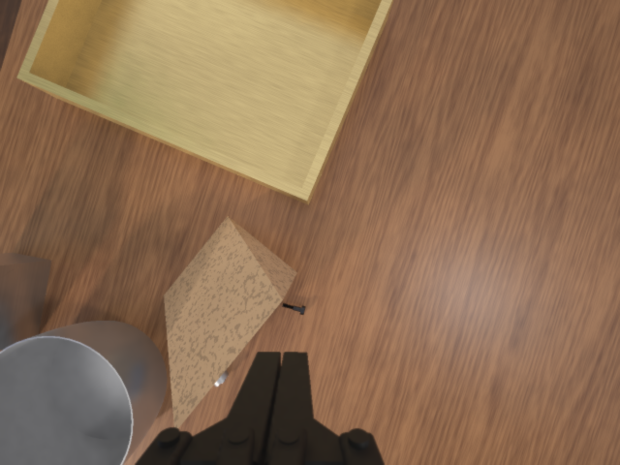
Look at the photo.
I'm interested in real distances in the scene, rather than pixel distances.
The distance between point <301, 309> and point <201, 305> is 8 cm.
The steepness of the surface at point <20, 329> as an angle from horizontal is 90 degrees.
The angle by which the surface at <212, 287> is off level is 56 degrees.
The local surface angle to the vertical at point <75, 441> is 12 degrees.
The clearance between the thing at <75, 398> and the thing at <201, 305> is 3 cm.
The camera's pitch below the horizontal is 88 degrees.
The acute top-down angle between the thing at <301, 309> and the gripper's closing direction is 14 degrees.
